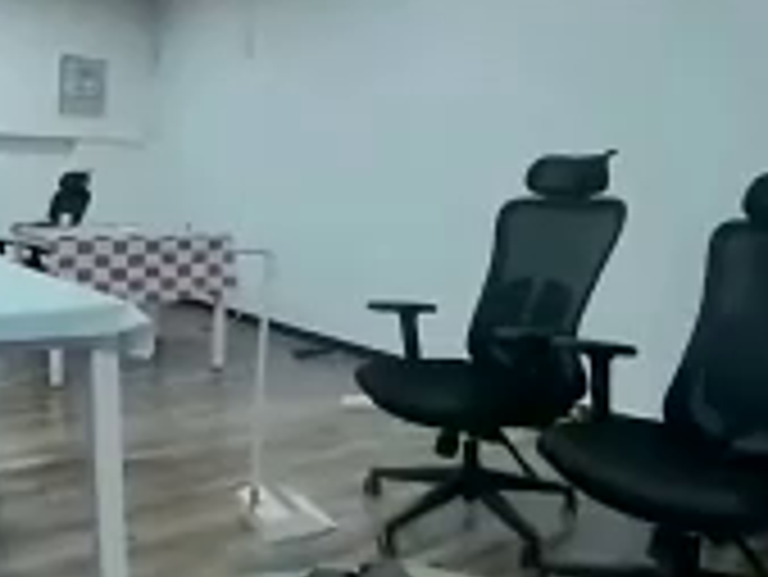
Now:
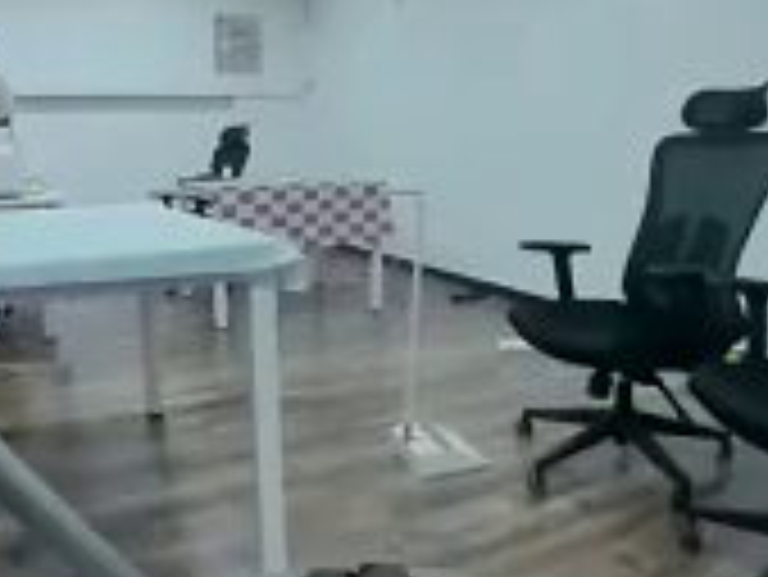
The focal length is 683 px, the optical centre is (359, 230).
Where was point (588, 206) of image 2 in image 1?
[425, 268]
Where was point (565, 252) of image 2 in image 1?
[412, 311]
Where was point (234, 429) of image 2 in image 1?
[70, 495]
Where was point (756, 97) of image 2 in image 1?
[597, 165]
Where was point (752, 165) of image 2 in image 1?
[592, 230]
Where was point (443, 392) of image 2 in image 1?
[288, 453]
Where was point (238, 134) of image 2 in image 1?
[79, 179]
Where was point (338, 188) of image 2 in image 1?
[181, 241]
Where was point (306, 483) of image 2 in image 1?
[149, 552]
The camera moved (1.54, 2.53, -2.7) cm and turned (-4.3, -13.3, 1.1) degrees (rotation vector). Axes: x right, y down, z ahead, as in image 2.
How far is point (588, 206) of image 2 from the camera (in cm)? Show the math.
In image 1: (425, 268)
Lens distortion: small
Corrected for the turn = (425, 268) rotated by (4.3, 13.3, -1.1) degrees = (592, 214)
Parallax in y = 214 - 206 = 8 px, too small to triangulate
Depth ≈ 344.0 cm
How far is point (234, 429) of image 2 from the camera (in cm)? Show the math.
In image 1: (70, 495)
Lens distortion: too large to triangulate
Depth ≈ 225.9 cm
